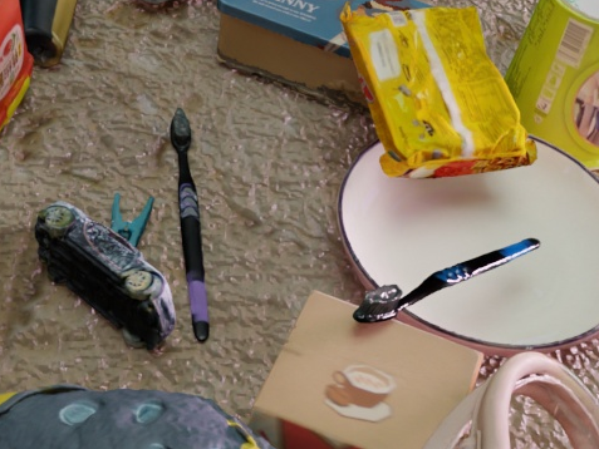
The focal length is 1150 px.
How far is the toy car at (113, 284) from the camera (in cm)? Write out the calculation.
Edge pixels: (34, 222), (175, 324)
Real span ≈ 9.7 cm
Span in the image = √((175 − 34)² + (324 − 222)²) = 174 px
Distance = focal length × real span ÷ span in the image = 1150 × 9.7 ÷ 174 = 64.1 cm
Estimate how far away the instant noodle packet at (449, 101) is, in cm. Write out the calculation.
Edge pixels: (344, 9), (535, 158)
Real span ≈ 15.8 cm
Span in the image = √((535 − 344)² + (158 − 9)²) = 242 px
Distance = focal length × real span ÷ span in the image = 1150 × 15.8 ÷ 242 = 75.1 cm
